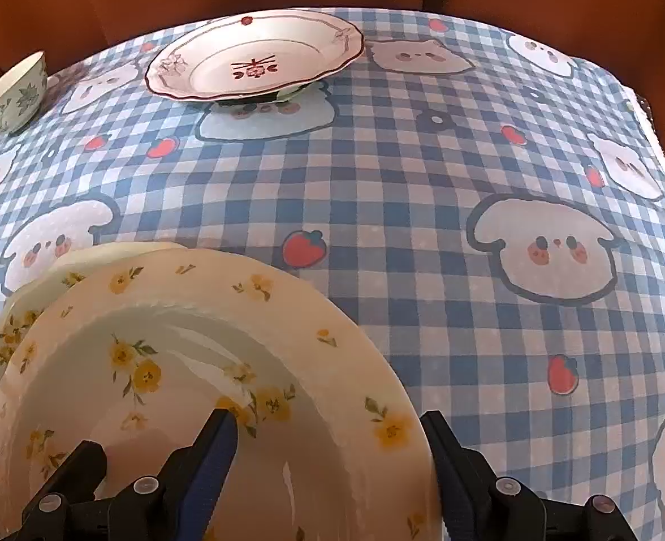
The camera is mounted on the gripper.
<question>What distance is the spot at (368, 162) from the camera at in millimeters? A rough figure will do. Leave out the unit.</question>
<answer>208</answer>
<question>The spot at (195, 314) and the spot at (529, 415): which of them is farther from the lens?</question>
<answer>spot at (529, 415)</answer>
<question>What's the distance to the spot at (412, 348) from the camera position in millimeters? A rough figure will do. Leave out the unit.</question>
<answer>155</answer>
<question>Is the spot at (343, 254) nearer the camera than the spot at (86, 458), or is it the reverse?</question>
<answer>spot at (86, 458)</answer>
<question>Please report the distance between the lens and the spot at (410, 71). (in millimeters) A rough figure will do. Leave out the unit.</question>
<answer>266</answer>
